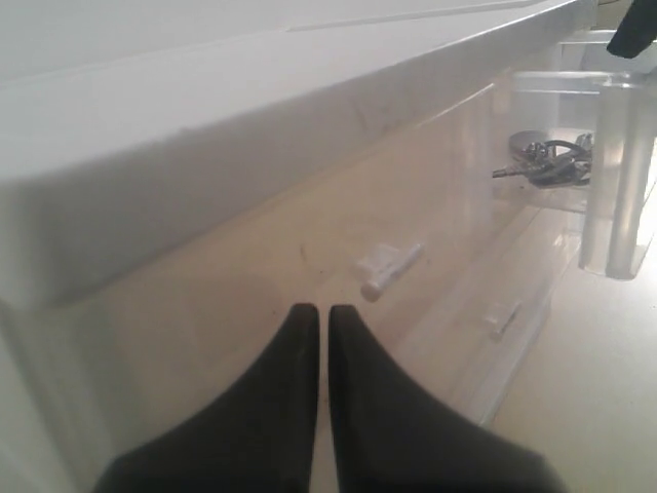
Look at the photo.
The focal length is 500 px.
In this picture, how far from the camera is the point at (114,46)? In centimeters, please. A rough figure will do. 33
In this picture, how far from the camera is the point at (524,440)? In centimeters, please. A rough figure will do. 31
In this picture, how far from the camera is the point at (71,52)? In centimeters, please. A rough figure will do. 31
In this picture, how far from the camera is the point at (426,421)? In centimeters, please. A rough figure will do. 7
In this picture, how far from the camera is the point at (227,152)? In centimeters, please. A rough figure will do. 9
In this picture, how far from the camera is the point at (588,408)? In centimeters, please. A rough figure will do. 32
